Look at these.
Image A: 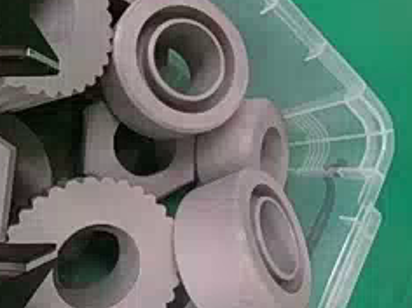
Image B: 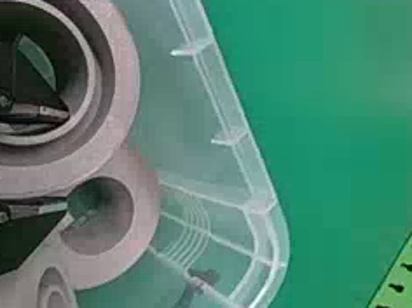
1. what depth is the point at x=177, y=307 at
Approximately 23.6 cm
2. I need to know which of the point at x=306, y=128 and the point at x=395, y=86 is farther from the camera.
The point at x=395, y=86
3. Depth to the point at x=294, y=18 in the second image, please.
Approximately 41.6 cm
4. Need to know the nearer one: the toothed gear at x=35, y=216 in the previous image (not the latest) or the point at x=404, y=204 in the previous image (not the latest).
The toothed gear at x=35, y=216 in the previous image (not the latest)
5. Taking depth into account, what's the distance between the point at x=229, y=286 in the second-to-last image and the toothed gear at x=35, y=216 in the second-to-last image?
Approximately 11.7 cm
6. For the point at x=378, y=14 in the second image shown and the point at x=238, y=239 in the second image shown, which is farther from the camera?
The point at x=378, y=14 in the second image shown
